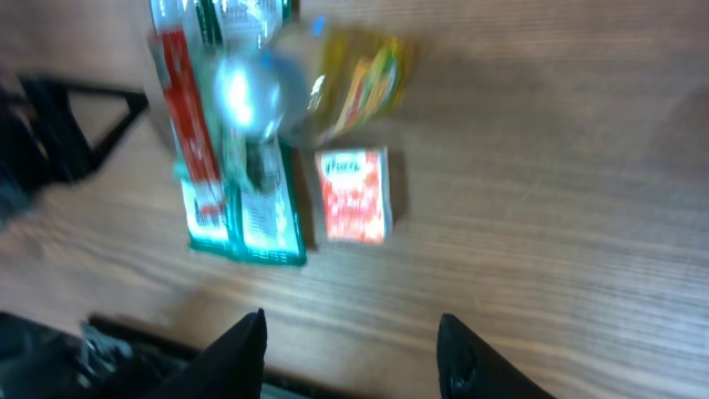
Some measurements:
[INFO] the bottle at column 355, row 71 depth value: 7.1 in
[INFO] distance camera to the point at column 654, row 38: 8.1 in
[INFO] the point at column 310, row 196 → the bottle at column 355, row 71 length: 6.5 in
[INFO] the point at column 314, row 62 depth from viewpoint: 6.0 in
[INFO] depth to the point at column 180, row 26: 11.8 in
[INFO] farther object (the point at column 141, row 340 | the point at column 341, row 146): the point at column 141, row 340
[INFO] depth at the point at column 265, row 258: 13.8 in
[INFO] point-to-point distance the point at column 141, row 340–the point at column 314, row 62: 20.2 in
